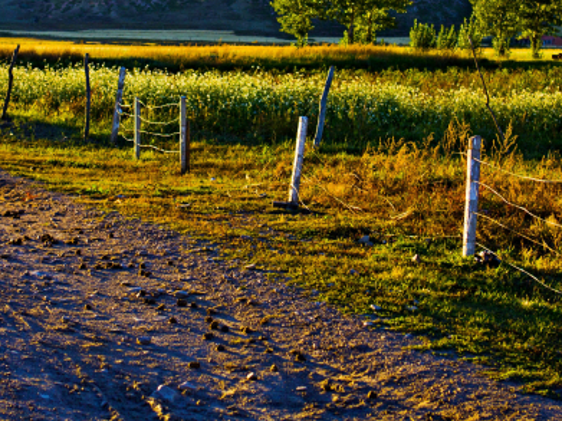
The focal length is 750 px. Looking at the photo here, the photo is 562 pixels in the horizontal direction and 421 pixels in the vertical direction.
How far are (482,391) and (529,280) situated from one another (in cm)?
303

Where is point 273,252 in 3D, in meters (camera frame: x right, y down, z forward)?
(-0.12, 0.54, 10.59)

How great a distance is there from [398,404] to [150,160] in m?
11.9

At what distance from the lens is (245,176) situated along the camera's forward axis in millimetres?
15558

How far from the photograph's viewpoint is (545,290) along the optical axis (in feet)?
29.9

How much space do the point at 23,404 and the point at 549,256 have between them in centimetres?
697

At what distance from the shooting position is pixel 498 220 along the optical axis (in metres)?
11.2

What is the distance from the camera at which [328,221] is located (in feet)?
39.7

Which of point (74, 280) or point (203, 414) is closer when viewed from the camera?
point (203, 414)

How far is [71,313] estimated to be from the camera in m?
7.92

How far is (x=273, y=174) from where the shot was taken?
50.1 feet

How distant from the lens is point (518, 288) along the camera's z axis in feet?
30.2

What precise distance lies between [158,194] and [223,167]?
274cm

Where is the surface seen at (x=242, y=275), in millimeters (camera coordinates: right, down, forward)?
(-507, 782, 9637)

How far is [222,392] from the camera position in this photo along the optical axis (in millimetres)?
6468

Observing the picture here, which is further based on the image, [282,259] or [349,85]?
[349,85]

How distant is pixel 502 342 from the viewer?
25.5 feet

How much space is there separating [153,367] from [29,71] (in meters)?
23.6

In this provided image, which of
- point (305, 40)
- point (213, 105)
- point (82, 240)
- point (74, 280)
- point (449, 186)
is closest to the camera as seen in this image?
point (74, 280)

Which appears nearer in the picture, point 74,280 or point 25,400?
point 25,400

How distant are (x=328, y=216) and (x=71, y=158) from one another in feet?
24.7

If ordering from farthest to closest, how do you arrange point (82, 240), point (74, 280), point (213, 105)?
point (213, 105), point (82, 240), point (74, 280)

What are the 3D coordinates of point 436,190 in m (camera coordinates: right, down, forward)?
(2.61, -0.39, 13.01)
